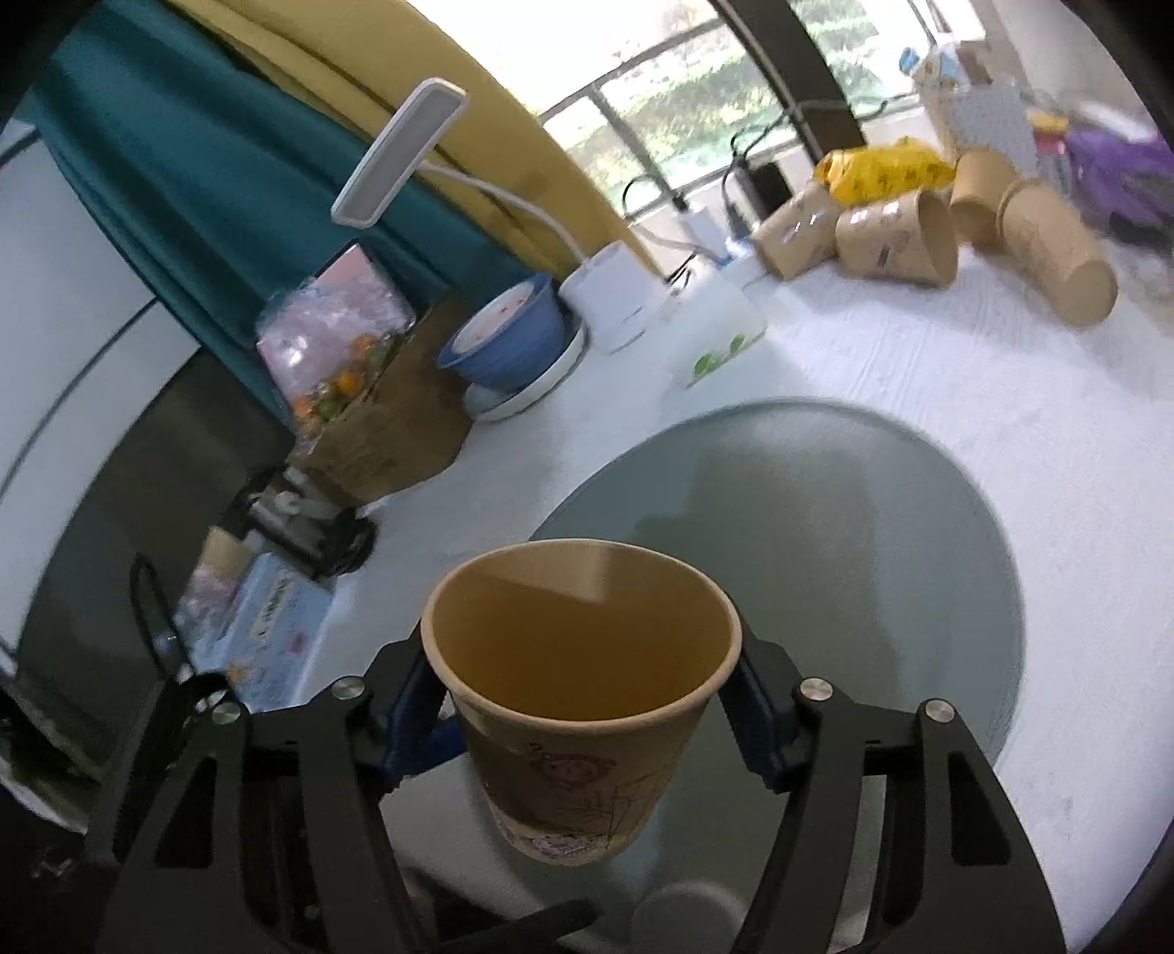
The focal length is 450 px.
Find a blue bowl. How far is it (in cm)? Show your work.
Pixel: (523, 346)
Opposite edges: (466, 379), (556, 304)
Size in pixels = √((556 − 466)² + (379 − 304)²) = 117 px
Actual size ≈ 12.9 cm
Depth = focal length × actual size / size in pixels = 450 × 12.9 / 117 = 49.6 cm
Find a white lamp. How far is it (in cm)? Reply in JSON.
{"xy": [613, 293], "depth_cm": 45.7}
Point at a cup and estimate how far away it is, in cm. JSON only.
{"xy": [902, 236], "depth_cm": 21.3}
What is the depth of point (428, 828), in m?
0.215
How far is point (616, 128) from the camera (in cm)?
144.7
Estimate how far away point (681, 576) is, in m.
0.107
